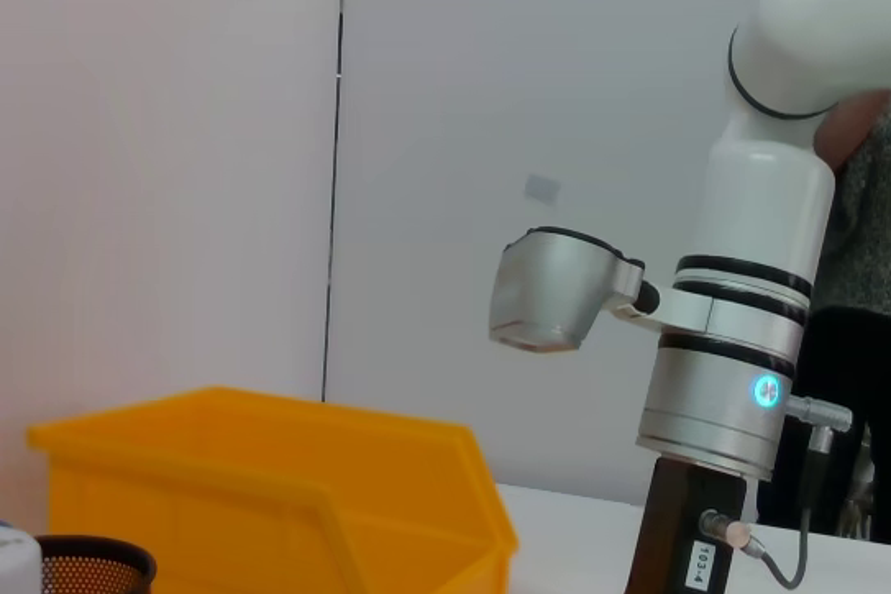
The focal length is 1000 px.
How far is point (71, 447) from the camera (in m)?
0.495
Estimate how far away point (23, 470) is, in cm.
59.2
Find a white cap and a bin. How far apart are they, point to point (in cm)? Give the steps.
White cap: at (27, 580), depth ~ 19.2 cm
Bin: at (315, 532), depth ~ 44.4 cm
Gap in the image plane ~ 5.7 cm
Depth gap = 44.4 - 19.2 = 25.2 cm
Straight-line distance = sqrt(gap in the image plane**2 + depth gap**2) = sqrt(5.7**2 + 25.2**2) = 25.8 cm
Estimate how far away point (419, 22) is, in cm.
91.0
